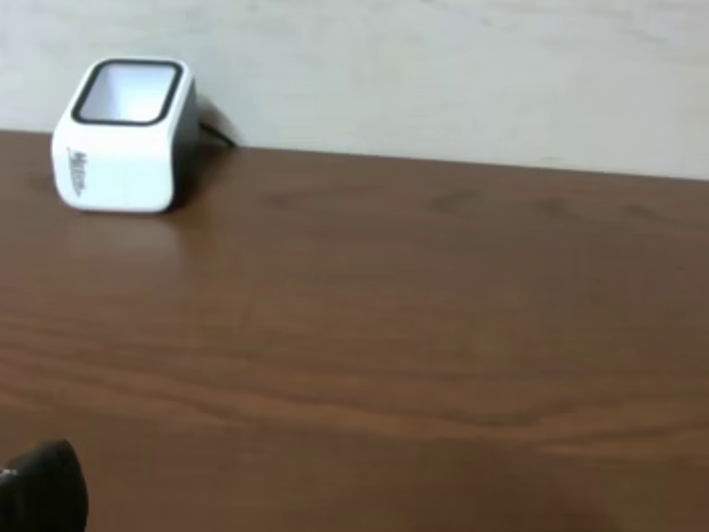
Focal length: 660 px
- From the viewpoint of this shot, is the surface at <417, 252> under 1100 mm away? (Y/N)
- Y
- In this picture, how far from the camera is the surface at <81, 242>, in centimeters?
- 47.3 cm
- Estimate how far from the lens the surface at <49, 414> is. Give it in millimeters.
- 334 mm
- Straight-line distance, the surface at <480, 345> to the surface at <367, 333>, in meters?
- 0.066 m
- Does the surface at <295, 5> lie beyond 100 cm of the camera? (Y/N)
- N
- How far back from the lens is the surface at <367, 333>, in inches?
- 15.2 in
